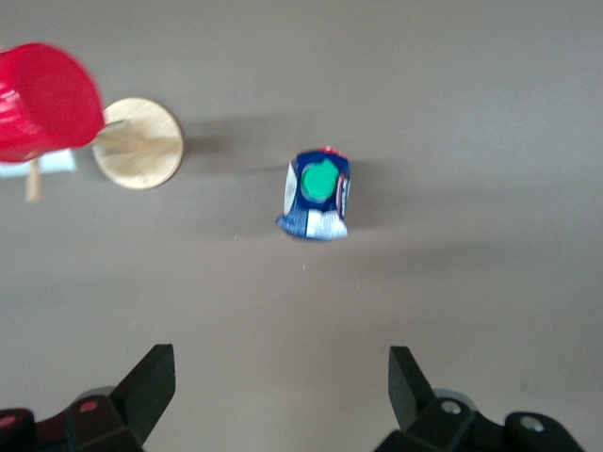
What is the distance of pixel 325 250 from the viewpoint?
1.751ft

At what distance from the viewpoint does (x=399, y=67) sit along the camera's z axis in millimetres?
498

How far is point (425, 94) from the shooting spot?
0.503 metres

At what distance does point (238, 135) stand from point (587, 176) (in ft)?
1.642

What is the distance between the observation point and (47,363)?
55.8 centimetres

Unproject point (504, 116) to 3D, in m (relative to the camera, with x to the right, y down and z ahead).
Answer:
(0.280, -0.159, 0.507)

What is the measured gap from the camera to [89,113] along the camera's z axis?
246 millimetres

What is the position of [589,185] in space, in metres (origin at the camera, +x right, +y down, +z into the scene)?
(0.409, -0.065, 0.520)

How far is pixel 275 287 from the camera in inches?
21.32

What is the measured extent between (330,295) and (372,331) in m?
0.087

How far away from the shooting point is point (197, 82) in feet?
1.642

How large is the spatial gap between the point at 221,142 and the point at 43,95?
11.79 inches

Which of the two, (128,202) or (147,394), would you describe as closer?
(147,394)

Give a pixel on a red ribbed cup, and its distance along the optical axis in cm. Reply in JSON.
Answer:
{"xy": [43, 99], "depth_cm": 21.8}

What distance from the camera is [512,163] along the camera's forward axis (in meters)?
0.516

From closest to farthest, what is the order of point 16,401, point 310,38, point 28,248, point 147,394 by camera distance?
1. point 147,394
2. point 310,38
3. point 28,248
4. point 16,401

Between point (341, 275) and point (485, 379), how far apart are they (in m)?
0.281

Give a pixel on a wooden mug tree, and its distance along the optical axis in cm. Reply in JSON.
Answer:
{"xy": [140, 142], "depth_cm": 48.8}
